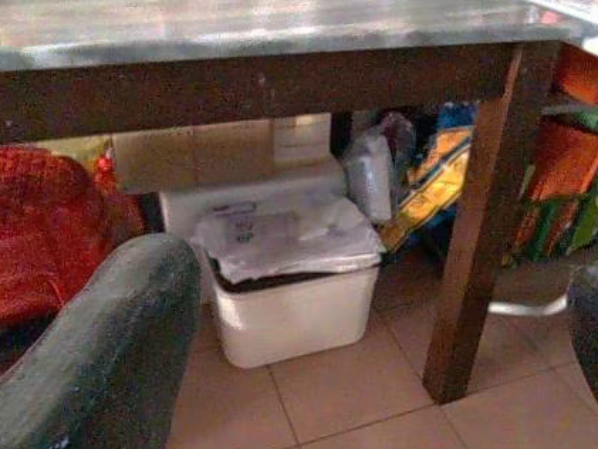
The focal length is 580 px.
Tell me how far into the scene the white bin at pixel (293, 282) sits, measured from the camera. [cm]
100.1 centimeters
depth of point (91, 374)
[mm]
65 millimeters
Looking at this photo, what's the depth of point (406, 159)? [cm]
116.2 centimeters
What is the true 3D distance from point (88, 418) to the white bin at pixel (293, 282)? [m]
0.942 meters
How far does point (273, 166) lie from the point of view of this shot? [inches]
46.1 inches
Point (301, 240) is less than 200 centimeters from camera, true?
Yes
